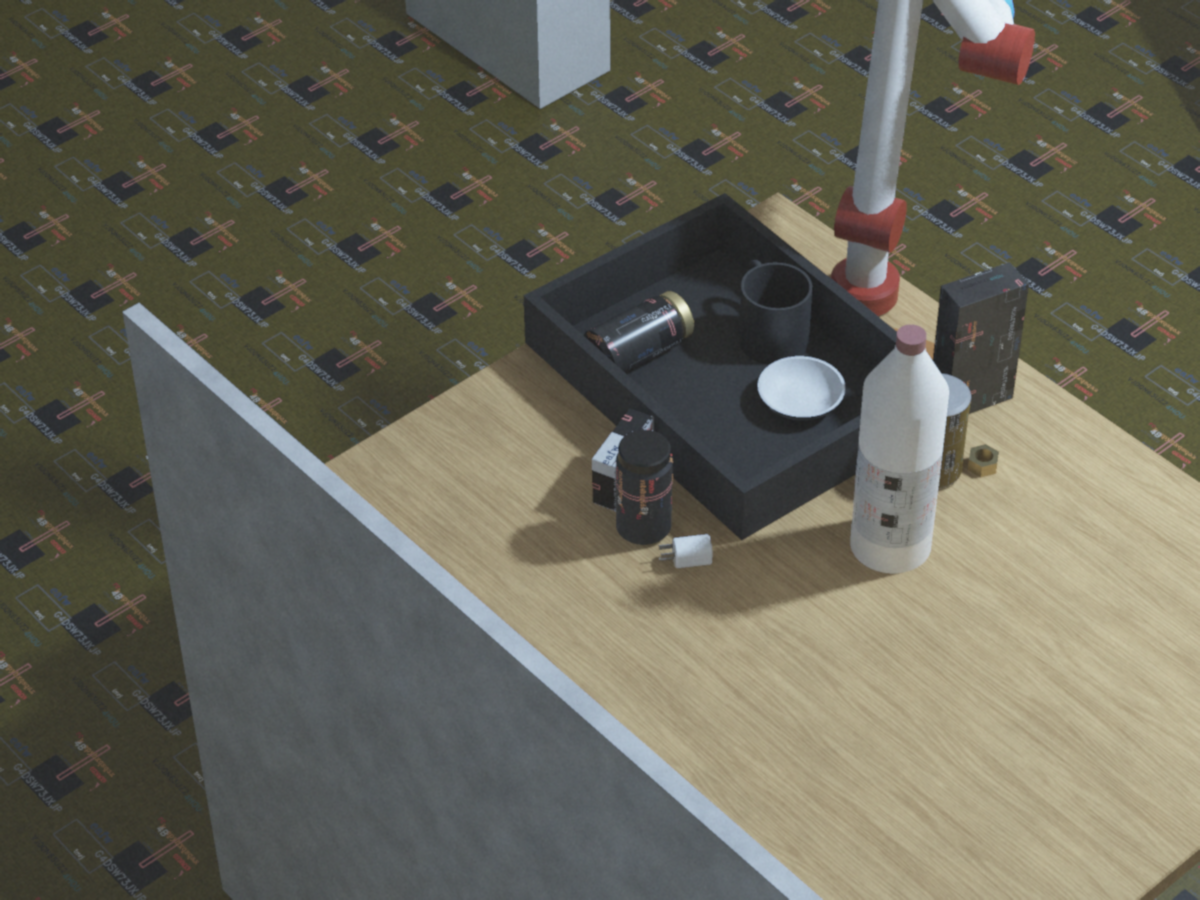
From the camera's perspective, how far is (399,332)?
13.725ft

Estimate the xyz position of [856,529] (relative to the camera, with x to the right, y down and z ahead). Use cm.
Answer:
(27.6, 8.6, 298.2)

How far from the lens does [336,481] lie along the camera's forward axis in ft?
8.540

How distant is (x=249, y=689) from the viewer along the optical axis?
302.7 cm

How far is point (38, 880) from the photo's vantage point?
347.6 centimetres

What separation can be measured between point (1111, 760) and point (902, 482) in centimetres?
35.6

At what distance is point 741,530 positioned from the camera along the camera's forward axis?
301.6 cm

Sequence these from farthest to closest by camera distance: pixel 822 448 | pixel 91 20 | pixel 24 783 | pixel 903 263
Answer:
pixel 91 20, pixel 903 263, pixel 24 783, pixel 822 448

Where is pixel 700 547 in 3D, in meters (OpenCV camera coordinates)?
(0.108, 0.105, 2.980)

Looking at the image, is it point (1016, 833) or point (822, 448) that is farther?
point (822, 448)

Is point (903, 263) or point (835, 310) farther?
point (903, 263)

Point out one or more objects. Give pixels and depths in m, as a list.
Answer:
- box [982, 332]: 3.073 m
- bowl [801, 388]: 3.184 m

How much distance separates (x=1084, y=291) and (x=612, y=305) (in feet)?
3.926

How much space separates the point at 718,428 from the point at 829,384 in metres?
0.142

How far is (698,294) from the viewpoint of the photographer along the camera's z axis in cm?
330.4

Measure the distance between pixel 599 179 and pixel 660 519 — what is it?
152.8 centimetres

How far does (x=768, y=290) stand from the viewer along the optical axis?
323.9 centimetres

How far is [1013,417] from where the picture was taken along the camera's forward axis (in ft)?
10.362
